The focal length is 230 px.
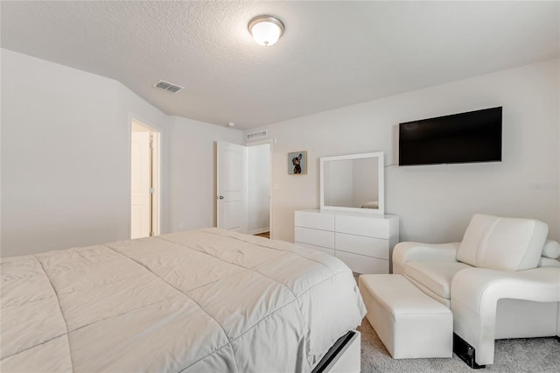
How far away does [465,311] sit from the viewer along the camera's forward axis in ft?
5.07

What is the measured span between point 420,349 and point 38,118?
3.80m

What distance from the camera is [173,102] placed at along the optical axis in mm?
3354

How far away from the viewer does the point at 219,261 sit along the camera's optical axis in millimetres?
1342

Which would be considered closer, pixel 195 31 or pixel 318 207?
pixel 195 31

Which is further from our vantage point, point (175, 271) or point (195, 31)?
point (195, 31)

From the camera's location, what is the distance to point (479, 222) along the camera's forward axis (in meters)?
2.15

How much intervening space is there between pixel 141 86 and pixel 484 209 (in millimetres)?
4233

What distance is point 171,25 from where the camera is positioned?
1713 mm

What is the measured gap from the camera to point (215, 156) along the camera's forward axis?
15.2ft

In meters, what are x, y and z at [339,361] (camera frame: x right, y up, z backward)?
(0.33, -0.95, -1.24)

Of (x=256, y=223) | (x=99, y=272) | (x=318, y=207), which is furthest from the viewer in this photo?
(x=256, y=223)

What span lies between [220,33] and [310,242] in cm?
286

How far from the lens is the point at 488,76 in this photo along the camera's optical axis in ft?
8.11

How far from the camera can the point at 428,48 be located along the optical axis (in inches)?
79.3

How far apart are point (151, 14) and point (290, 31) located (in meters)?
1.01

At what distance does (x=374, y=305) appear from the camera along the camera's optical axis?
184 cm

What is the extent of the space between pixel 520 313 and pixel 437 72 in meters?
2.32

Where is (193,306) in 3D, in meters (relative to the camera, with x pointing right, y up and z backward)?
(-0.32, -0.45, -0.85)

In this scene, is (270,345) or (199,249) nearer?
(270,345)

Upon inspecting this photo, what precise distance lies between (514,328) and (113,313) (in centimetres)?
260

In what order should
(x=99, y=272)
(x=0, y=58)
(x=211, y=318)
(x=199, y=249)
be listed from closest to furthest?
(x=211, y=318) → (x=99, y=272) → (x=199, y=249) → (x=0, y=58)

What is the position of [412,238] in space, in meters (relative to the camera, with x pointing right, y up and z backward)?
(1.74, -0.68, -2.98)
